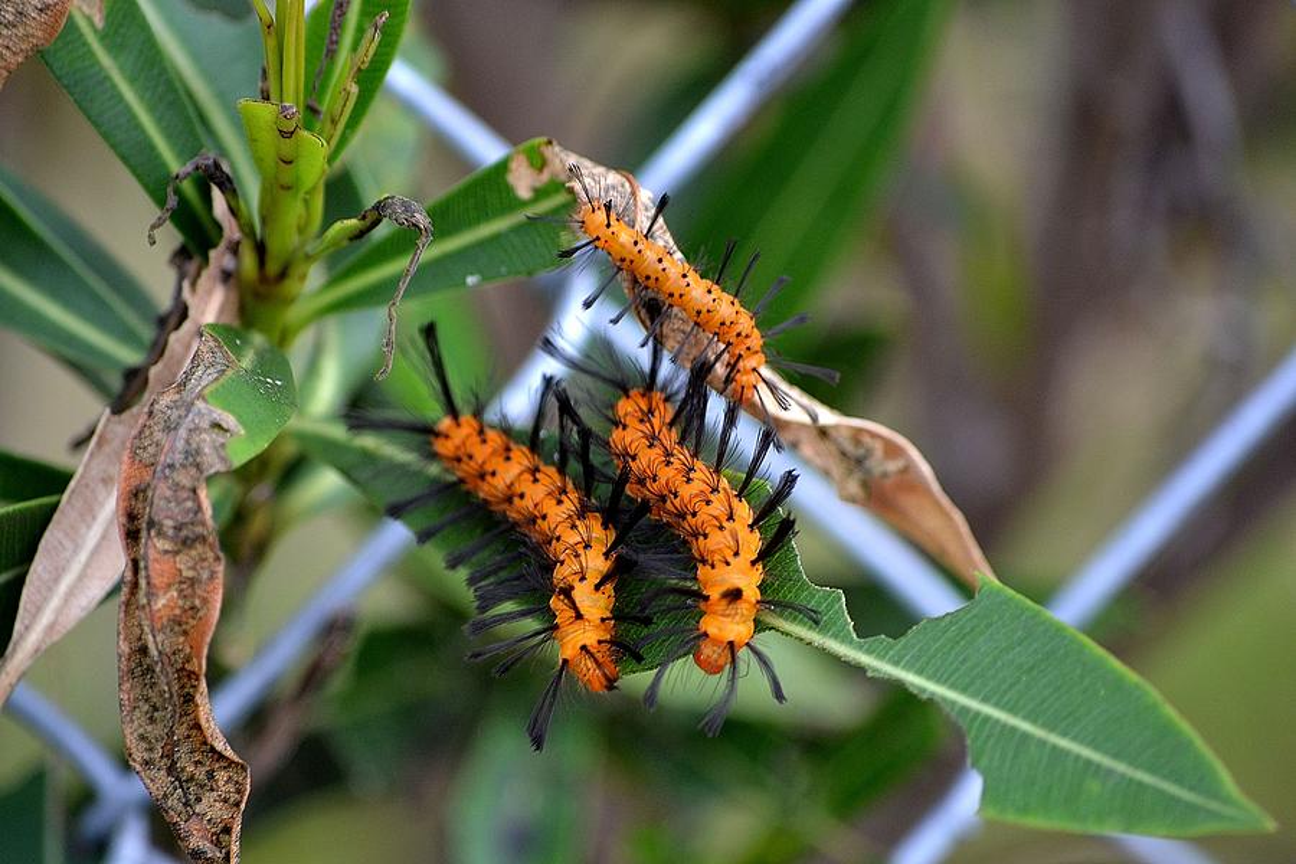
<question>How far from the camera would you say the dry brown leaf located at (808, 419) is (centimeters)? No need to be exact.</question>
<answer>~24 centimeters</answer>
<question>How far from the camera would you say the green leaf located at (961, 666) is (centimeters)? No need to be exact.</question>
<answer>~22 centimeters</answer>
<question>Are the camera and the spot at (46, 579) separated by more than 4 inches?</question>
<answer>yep</answer>
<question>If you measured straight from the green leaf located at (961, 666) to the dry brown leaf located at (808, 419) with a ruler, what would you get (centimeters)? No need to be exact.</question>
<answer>~4 centimeters</answer>
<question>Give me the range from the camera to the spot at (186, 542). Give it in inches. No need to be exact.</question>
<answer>~8 inches</answer>
